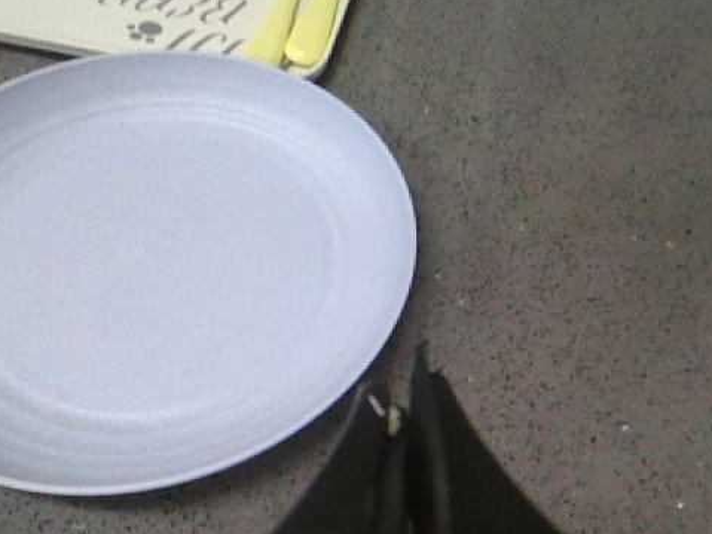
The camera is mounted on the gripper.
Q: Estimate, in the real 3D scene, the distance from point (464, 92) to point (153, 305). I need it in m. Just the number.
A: 0.210
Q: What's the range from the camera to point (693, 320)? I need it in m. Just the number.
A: 0.331
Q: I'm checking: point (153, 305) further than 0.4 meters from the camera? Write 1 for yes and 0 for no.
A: 0
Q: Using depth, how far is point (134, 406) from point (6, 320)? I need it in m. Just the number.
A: 0.069
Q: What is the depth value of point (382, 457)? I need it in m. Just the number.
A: 0.089
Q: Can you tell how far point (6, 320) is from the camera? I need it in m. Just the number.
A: 0.313
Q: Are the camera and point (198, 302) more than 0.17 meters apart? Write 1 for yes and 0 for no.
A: 1
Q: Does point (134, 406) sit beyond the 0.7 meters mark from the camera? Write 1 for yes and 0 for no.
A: 0
